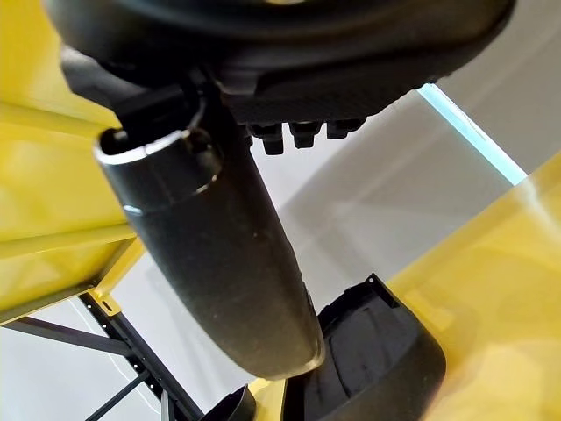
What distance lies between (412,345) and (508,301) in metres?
0.08

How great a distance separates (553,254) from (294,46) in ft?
0.84

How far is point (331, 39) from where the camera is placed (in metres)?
0.05

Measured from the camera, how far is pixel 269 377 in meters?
0.10

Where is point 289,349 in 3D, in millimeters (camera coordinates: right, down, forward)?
(3, 43, 88)

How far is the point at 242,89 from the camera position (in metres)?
0.06

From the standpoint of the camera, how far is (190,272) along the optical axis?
2.57 inches

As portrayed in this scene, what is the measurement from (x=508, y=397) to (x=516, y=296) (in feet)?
0.26

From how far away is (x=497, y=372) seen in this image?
0.15 metres

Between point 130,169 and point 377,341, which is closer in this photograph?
point 130,169

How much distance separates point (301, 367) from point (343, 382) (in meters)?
0.17

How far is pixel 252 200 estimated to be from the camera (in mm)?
64

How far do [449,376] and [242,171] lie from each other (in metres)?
0.20

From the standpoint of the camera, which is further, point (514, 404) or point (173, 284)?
point (514, 404)

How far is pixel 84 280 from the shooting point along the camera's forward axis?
527 mm

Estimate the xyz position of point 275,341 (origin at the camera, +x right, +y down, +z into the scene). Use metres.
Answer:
(-0.001, 0.039, 0.085)

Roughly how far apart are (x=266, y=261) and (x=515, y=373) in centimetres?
17.4

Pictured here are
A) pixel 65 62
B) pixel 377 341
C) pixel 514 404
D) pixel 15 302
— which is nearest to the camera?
pixel 65 62

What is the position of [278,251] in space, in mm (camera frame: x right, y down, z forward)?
(0, 8, 71)

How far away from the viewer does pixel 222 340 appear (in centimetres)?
8.1

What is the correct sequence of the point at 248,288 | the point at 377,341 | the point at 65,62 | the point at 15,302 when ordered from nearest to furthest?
the point at 65,62
the point at 248,288
the point at 377,341
the point at 15,302

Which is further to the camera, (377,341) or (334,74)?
(377,341)

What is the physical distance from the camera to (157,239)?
0.06 meters
